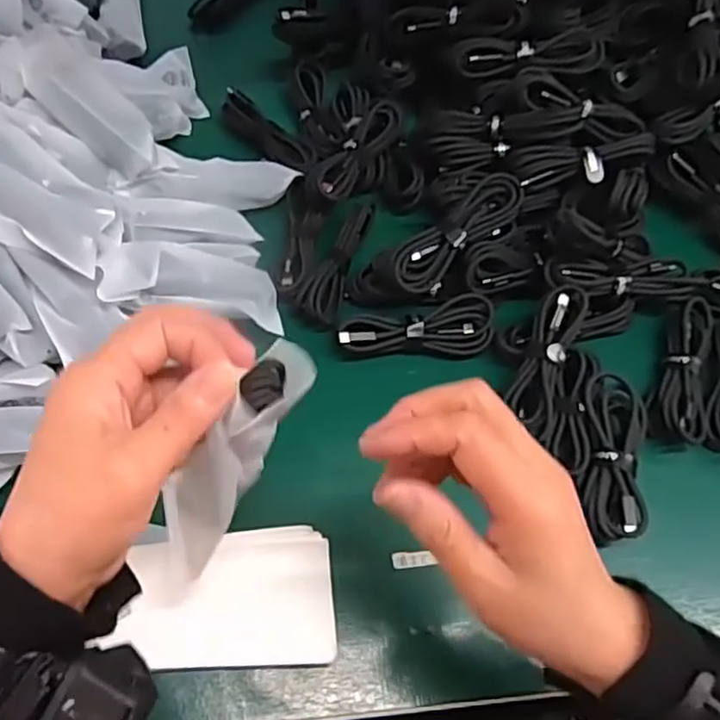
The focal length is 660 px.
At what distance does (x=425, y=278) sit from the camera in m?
0.480

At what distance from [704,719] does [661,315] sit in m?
0.327

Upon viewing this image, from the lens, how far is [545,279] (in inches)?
20.04

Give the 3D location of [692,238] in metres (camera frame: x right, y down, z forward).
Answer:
(0.254, -0.091, 0.577)

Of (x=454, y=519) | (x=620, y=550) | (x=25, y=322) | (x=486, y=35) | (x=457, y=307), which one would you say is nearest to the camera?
(x=454, y=519)

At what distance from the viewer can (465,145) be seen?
0.547 m

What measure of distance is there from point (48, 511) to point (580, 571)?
0.205m

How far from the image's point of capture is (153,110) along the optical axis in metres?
0.548

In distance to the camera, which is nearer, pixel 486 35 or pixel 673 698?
pixel 673 698

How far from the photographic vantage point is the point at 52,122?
1.547 feet

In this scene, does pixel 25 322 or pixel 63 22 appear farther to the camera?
pixel 63 22

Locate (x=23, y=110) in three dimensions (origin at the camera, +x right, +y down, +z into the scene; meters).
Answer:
(-0.247, -0.182, 0.465)

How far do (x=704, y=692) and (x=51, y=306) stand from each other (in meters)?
0.388

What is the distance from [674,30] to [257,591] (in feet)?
1.753

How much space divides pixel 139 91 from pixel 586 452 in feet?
1.458

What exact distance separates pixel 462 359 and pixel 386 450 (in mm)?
233

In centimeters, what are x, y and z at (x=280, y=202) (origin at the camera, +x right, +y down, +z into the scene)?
(-6.8, -12.6, 54.6)

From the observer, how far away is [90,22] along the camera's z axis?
58.9cm

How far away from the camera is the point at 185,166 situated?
495mm

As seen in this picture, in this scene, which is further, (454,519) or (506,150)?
(506,150)

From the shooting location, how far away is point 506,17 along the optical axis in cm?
57.3

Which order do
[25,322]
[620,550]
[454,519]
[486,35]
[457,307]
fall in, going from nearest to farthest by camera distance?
1. [454,519]
2. [25,322]
3. [620,550]
4. [457,307]
5. [486,35]

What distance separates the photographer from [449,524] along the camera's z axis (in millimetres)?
273
